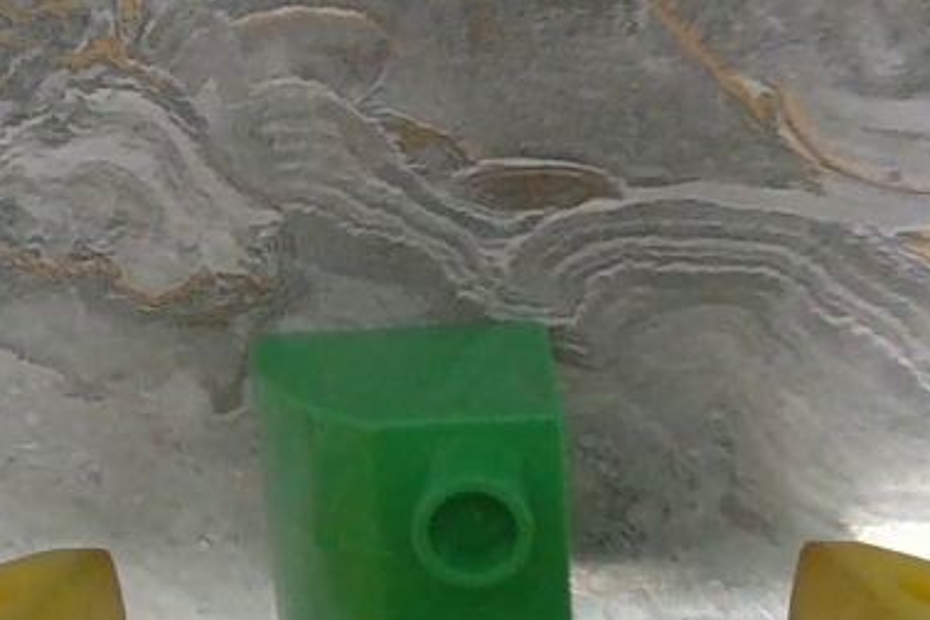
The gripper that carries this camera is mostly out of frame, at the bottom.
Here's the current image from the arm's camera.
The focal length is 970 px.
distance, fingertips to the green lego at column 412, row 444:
0.9 inches
